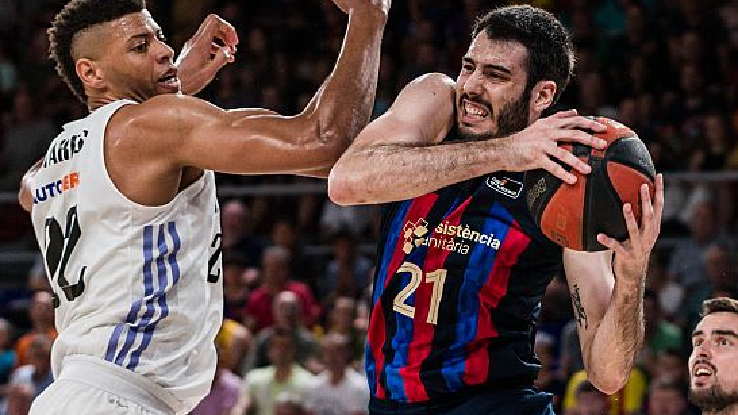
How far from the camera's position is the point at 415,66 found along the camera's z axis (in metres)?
15.1

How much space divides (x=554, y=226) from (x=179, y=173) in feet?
4.18

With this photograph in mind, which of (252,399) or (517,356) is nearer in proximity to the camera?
(517,356)

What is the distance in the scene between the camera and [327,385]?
12282 mm

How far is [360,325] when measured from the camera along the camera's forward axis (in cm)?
1278

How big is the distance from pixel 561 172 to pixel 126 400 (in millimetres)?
1636

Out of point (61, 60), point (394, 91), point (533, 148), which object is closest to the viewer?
point (533, 148)

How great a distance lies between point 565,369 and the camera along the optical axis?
39.0 ft

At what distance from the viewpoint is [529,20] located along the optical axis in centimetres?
549

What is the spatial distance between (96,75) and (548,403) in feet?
6.32

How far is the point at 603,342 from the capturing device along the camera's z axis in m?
5.37

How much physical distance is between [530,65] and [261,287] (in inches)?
330

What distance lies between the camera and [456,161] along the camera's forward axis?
495 cm

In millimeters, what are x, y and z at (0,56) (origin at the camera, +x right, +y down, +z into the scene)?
(-3946, -1622, 17831)

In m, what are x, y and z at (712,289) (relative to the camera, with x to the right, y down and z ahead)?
(2.47, 0.59, 11.83)

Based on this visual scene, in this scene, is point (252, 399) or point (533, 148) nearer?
point (533, 148)

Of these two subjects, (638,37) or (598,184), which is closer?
(598,184)

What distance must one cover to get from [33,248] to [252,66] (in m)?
2.76

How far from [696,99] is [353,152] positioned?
29.7 feet

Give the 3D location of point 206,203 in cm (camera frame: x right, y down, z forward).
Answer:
(-55, -1, 562)

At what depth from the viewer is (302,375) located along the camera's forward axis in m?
12.5

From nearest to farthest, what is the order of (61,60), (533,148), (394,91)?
(533,148), (61,60), (394,91)

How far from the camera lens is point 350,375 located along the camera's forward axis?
40.0 ft
